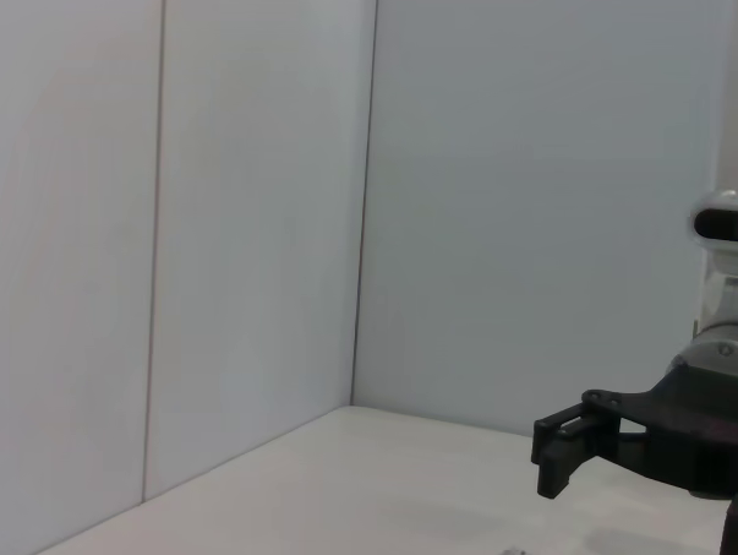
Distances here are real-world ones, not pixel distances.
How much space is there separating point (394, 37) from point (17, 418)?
0.629 meters

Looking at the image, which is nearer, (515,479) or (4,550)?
(4,550)

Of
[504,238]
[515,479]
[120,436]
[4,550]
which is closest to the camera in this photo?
[4,550]

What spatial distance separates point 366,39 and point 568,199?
12.17 inches

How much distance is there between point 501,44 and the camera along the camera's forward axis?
85.4cm

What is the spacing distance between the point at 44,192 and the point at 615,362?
0.609m

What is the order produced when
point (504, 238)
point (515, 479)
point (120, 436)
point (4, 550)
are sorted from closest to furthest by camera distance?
point (4, 550) < point (120, 436) < point (515, 479) < point (504, 238)

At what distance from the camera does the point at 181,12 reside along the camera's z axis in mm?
574

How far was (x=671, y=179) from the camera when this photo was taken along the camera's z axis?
790mm

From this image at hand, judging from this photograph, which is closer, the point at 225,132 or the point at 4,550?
the point at 4,550

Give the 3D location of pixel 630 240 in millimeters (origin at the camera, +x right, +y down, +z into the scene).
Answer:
(283, -40, 810)

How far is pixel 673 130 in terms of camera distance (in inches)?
30.95

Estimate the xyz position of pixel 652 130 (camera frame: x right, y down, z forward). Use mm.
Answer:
(300, -155, 795)

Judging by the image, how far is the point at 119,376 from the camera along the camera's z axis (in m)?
0.551

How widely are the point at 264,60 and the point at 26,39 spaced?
10.87 inches

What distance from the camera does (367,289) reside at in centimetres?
93.3

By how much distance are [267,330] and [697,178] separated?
46.9cm

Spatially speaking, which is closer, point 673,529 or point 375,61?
point 673,529

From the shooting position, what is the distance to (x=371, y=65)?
0.922 metres

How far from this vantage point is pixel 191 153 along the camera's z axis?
1.975ft

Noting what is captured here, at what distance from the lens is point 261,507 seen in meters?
0.606

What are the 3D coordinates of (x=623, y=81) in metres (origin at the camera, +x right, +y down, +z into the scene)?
(0.272, -0.210, 0.804)

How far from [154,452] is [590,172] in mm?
535
